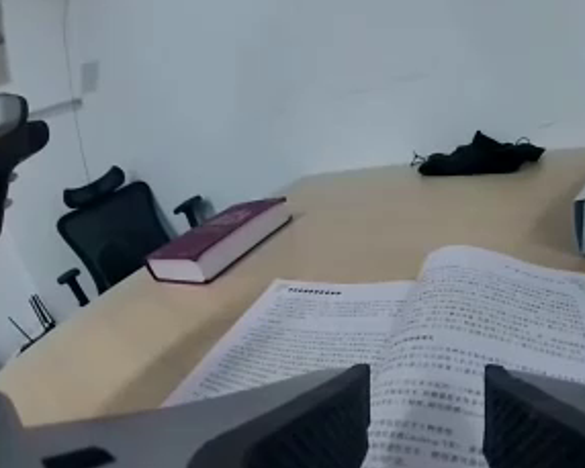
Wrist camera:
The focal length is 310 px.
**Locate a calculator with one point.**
I don't see any calculator in this image.

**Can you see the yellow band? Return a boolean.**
False

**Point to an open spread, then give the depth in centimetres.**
391,311, 24.4 cm

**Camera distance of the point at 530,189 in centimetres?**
36.7 cm

